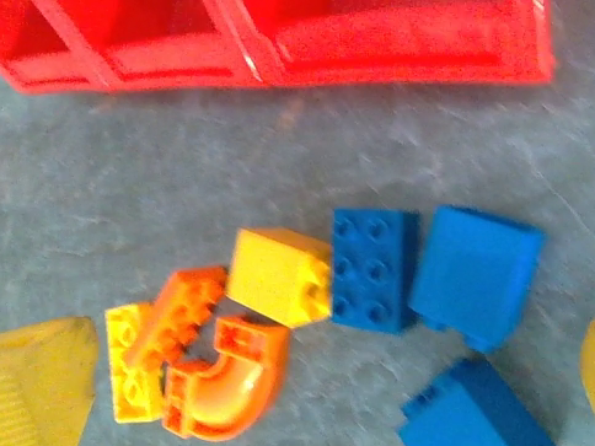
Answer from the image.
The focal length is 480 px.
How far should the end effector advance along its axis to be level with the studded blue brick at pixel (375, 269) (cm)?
Around 8.4 cm to go.
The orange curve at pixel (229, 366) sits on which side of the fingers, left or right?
Going by the photo, left.
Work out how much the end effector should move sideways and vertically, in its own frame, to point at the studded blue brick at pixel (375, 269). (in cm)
It's 1.4 cm right and 5.0 cm down.
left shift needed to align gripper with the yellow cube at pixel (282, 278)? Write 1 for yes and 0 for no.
1
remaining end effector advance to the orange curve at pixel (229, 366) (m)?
About 0.101 m, forward only.
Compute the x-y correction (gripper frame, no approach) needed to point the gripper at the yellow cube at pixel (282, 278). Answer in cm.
It's 2.4 cm left and 6.0 cm down in the gripper's frame.
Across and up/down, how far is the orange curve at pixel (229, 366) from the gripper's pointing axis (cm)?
It's 5.5 cm left and 12.5 cm down.
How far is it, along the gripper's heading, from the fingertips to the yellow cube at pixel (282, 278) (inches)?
Approximately 3.6 in.
